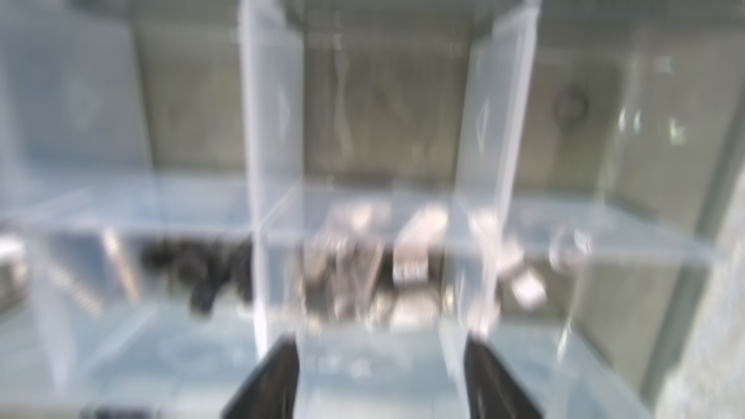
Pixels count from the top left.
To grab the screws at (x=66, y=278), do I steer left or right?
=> Left.
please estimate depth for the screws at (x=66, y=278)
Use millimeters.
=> About 127 millimetres.
